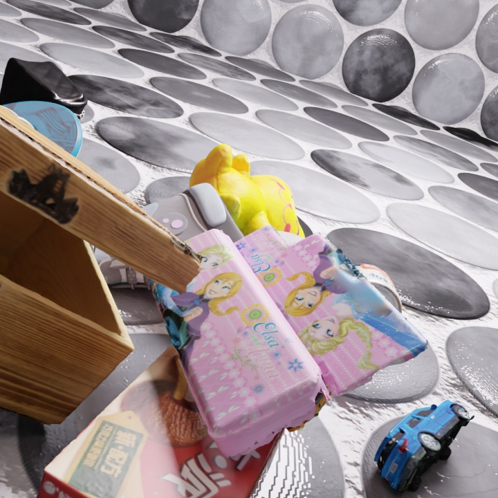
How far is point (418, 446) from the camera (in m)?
0.54
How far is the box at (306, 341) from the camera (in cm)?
49.9
